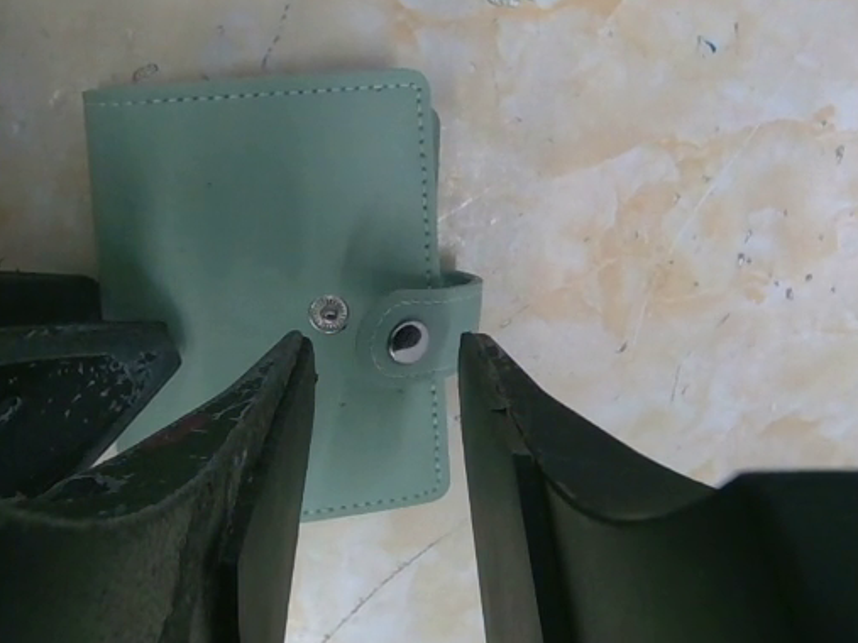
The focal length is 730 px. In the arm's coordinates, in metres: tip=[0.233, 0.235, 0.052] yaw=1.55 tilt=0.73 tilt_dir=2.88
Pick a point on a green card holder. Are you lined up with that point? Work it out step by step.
Green card holder: pixel (266, 175)
Spot straight below the gripper: (375, 323)
Gap right in the image ≈ -0.024 m
Gap up in the image ≈ 0.033 m
Image right, in the arm's axes = (cos(yaw), sin(yaw)) = (cos(1.55), sin(1.55)) = (0.021, 1.000)
Image up, in the arm's axes = (-sin(yaw), cos(yaw)) = (-1.000, 0.021)
Move = gap right · image right + gap up · image up = -0.024 · (0.021, 1.000) + 0.033 · (-1.000, 0.021) = (-0.034, -0.023) m
Goal = tip + move = (0.233, 0.235) + (-0.034, -0.023) = (0.199, 0.212) m
Distance to move = √((-0.034)² + (-0.023)²) = 0.041 m
Lined up (within 0.02 m)? 0.041 ≥ 0.02, so no
